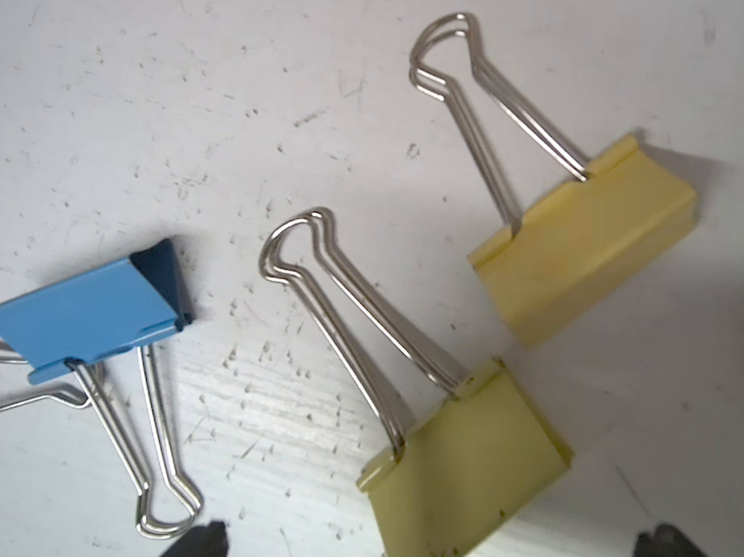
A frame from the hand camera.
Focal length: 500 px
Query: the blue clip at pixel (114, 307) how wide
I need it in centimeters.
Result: 2.6 cm.
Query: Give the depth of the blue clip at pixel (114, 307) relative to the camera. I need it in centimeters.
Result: 14.1 cm.
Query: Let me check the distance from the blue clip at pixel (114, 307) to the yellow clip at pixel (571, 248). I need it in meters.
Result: 0.126 m.
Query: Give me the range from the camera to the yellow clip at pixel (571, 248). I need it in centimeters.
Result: 12.3 cm.
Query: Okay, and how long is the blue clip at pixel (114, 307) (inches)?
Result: 2.1 in.
